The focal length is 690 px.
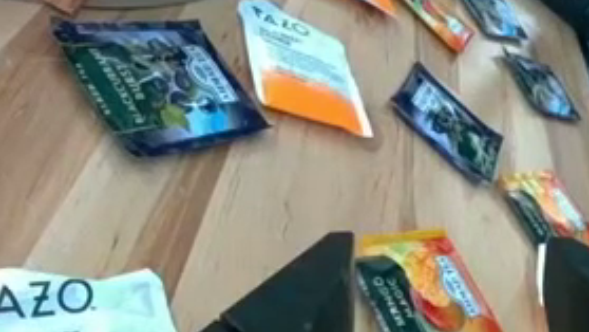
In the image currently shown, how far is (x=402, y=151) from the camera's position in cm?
36.5

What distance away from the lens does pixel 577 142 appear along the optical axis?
52.5 centimetres

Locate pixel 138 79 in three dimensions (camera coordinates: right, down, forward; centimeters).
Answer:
(-6.0, -3.4, 28.2)

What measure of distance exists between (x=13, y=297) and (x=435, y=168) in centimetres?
23.9

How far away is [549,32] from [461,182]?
0.373m

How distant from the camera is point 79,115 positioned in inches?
10.20

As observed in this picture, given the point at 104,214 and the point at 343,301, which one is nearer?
the point at 343,301

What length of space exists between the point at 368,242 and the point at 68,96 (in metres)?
0.134

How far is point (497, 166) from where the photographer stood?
0.416 meters

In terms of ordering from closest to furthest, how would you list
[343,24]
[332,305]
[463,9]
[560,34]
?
[332,305] → [343,24] → [463,9] → [560,34]

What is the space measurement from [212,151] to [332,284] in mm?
204

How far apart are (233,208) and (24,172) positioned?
0.247 feet

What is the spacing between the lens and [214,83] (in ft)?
1.009

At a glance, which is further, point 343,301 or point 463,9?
point 463,9

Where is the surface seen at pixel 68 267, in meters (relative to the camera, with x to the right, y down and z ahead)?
(-0.066, 0.030, 0.219)

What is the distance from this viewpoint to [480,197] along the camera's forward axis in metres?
0.382

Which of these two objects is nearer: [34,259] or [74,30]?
[34,259]

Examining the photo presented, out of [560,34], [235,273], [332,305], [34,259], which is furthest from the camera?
[560,34]

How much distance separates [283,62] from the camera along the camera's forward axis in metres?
0.347

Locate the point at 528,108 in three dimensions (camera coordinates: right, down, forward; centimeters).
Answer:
(18.1, -4.4, 50.8)

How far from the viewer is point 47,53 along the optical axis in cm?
26.9

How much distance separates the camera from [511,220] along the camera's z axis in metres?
0.388

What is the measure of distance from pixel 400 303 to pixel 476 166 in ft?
0.454
